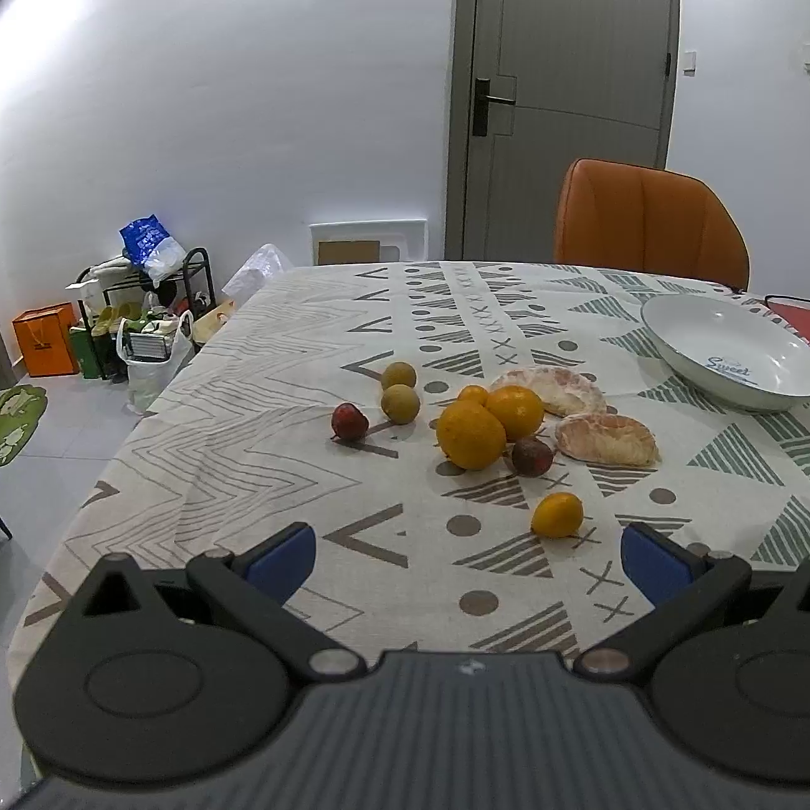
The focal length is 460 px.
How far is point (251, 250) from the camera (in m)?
1.655
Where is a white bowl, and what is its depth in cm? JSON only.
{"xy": [732, 352], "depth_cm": 43.4}
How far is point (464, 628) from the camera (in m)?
0.194
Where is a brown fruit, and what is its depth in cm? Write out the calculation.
Position in the image: (531, 457)
Opposite edges: (511, 452), (552, 462)
Size in the image = sqrt((552 - 511)^2 + (462 - 452)^2) = 42 px
Real size ≈ 2.5 cm
Depth = focal length * real size / size in the image = 460 * 2.5 / 42 = 27.4 cm
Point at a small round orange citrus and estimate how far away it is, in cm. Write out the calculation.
Position in the image: (469, 434)
Opposite edges: (442, 412), (496, 459)
Size in the image = sqrt((496 - 442)^2 + (459 - 412)^2) = 72 px
Real size ≈ 4.2 cm
Depth = focal length * real size / size in the image = 460 * 4.2 / 72 = 26.8 cm
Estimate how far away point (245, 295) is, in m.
1.529
